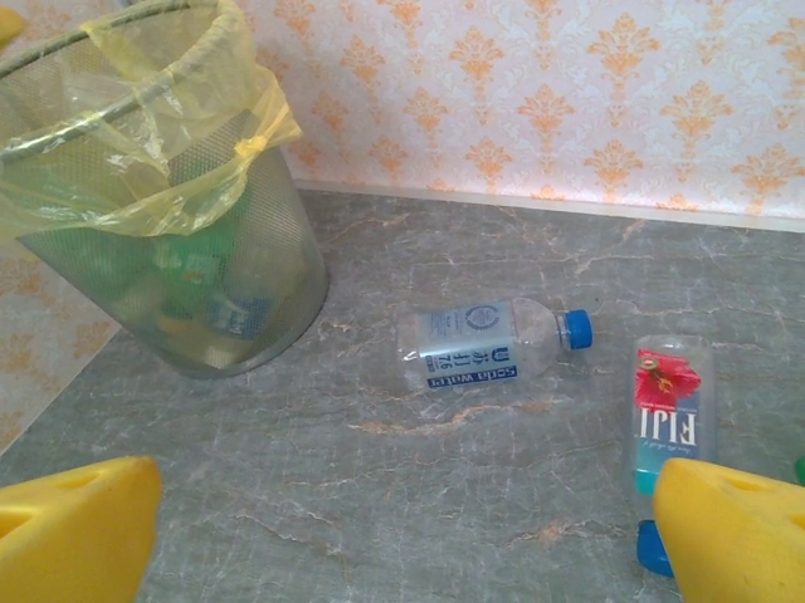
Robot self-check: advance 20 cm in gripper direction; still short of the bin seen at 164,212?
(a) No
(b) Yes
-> b
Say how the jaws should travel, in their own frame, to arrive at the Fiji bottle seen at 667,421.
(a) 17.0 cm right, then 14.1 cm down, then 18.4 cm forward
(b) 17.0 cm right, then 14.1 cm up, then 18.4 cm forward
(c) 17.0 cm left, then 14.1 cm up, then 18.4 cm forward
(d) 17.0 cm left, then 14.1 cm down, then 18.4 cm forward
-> a
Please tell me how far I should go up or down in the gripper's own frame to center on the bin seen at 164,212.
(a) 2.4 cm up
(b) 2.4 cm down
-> b
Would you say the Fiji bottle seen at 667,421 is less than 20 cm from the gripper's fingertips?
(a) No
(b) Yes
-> a
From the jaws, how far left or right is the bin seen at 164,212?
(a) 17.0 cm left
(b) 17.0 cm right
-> a
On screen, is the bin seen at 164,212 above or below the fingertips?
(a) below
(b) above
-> b
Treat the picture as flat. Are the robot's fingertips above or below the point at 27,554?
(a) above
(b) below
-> a
